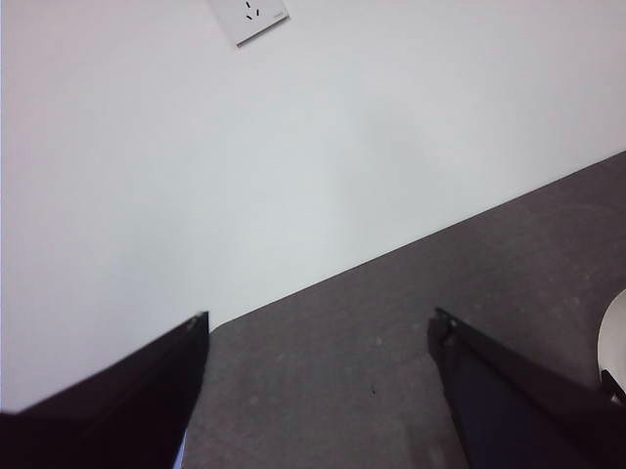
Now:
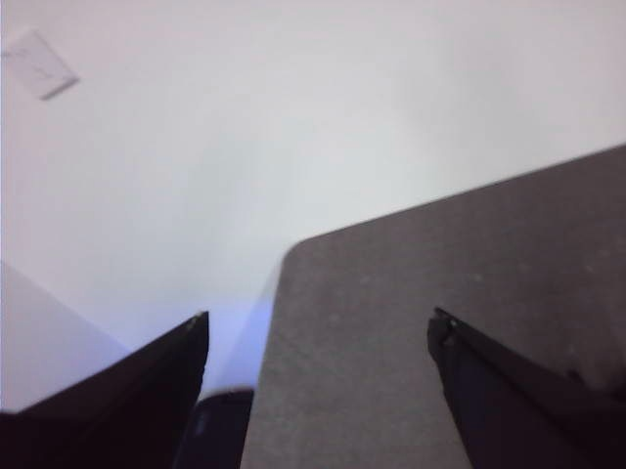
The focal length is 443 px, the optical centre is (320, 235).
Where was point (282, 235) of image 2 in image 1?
hidden
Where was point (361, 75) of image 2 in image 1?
[255, 172]
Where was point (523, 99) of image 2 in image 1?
[395, 182]
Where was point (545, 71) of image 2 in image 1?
[407, 159]
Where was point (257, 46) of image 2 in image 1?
[157, 152]
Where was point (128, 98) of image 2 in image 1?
[31, 206]
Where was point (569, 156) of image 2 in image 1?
[442, 226]
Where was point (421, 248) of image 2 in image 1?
[329, 320]
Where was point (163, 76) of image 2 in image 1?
[67, 184]
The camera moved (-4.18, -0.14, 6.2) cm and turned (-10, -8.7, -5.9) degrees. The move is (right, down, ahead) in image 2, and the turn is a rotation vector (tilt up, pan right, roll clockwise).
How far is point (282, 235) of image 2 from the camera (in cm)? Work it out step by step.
In image 1: hidden, so can't triangulate
Depth ≈ 94.2 cm
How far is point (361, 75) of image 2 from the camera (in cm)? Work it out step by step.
In image 1: (255, 172)
Lens distortion: small
Without the rotation = (255, 172) rotated by (10, 8.7, 5.9) degrees = (333, 88)
Disparity in x = 333 − 361 = -28 px
Pixels from centre = 333 − 320 = 13 px
Depth = (focal length × move right − pixels from centre × move ahead) / disparity = (443 × (-4.18) − 13 × 6.2) / (-28) = (-1851.74 − 80.6) / (-28) = -1932.34 / (-28) = 69.0 cm
